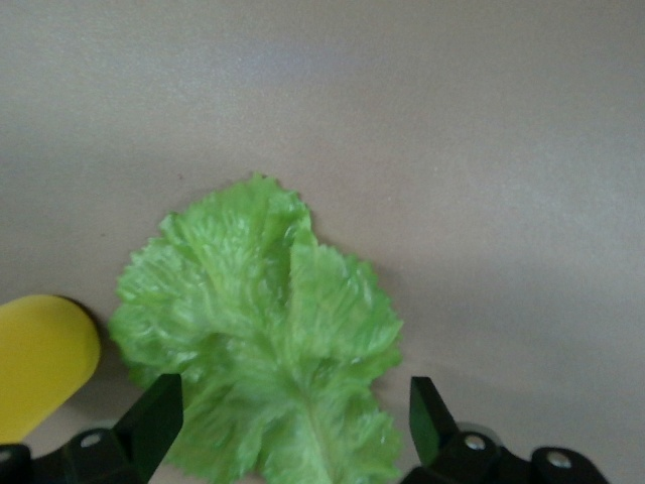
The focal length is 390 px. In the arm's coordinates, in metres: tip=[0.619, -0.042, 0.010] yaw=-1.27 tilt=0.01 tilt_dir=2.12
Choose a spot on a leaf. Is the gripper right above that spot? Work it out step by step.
Leaf: pixel (264, 344)
Spot straight below the gripper: (299, 385)
Offset right in the image ≈ -0.014 m
Offset up in the image ≈ 0.018 m
Image right, in the arm's axes = (cos(yaw), sin(yaw)) = (cos(-1.27), sin(-1.27)) = (0.296, -0.955)
Image up, in the arm's axes = (-sin(yaw), cos(yaw)) = (0.955, 0.296)
Move = offset right · image right + offset up · image up = -0.014 · (0.296, -0.955) + 0.018 · (0.955, 0.296) = (0.013, 0.019) m
Goal = tip + move = (0.619, -0.042) + (0.013, 0.019) = (0.632, -0.023) m
Length of the move = √(0.013² + 0.019²) = 0.023 m
Lined up (within 0.02 m)? 0.023 ≥ 0.02, so no
